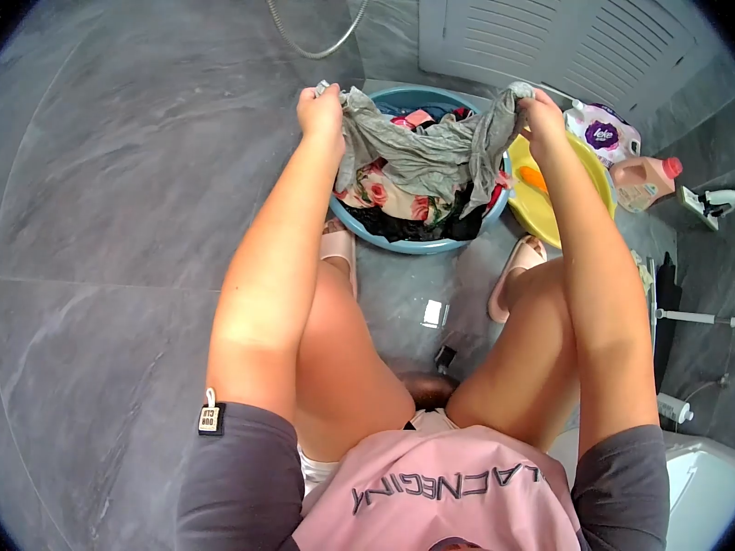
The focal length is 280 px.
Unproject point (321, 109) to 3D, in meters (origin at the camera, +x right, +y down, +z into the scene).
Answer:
(-0.053, -0.197, 0.291)

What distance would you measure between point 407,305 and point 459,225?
296 mm

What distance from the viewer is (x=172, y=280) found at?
0.991 ft

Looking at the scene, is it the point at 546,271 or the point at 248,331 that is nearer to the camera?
the point at 248,331

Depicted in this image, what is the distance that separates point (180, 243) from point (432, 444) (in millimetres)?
389

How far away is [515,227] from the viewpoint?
0.786 meters

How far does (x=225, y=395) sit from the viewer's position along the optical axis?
194 mm

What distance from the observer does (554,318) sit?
27.4 cm

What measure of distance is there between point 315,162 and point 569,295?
309 mm

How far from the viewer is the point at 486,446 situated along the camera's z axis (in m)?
0.239

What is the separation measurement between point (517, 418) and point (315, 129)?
17.83 inches

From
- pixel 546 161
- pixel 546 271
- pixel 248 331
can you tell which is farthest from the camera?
pixel 546 271

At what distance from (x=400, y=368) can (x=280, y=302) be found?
571mm

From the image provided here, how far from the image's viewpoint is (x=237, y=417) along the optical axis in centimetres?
18.6

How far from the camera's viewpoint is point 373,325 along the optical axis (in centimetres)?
81.2

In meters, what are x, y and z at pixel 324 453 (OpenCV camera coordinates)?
(-0.063, 0.265, 0.360)

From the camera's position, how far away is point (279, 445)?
192mm

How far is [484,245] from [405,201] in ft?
1.092

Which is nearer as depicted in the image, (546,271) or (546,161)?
(546,161)

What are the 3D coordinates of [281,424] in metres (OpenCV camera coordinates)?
(-0.074, 0.128, 0.212)

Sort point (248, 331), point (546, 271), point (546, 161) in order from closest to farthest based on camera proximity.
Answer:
1. point (248, 331)
2. point (546, 161)
3. point (546, 271)

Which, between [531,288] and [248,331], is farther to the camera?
[531,288]

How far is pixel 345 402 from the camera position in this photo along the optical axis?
33.8 centimetres
